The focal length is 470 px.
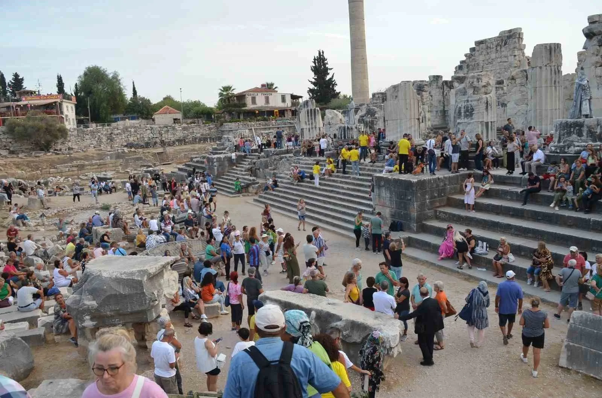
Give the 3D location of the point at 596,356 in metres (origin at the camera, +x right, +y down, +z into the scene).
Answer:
(3.83, 2.04, 6.09)

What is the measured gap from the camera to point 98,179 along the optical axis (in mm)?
31062

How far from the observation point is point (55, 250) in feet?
46.7

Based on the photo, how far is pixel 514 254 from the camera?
10227mm

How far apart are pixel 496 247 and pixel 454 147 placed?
373 centimetres

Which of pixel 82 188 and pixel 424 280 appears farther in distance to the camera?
pixel 82 188

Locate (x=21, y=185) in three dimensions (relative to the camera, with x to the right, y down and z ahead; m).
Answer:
(-16.68, -0.83, 28.05)

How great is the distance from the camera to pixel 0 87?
6612 cm

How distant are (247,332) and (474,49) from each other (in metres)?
24.6

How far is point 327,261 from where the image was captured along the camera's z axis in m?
12.2

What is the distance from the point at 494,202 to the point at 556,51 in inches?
334

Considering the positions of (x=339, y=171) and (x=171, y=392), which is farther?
(x=339, y=171)

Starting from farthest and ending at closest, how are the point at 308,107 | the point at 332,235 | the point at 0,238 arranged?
the point at 308,107 > the point at 0,238 > the point at 332,235

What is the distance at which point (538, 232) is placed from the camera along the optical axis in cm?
1021

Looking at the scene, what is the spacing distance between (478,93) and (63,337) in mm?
14236

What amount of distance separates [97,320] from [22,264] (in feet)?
23.4

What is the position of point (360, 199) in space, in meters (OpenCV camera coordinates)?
(2.03, 0.01, 16.00)

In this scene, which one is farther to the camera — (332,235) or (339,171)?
(339,171)

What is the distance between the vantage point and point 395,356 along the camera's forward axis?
6355 millimetres

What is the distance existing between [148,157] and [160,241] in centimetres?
3059

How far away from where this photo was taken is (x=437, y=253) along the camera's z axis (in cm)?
1155

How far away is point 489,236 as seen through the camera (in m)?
10.9

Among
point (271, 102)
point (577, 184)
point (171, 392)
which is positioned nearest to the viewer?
point (171, 392)
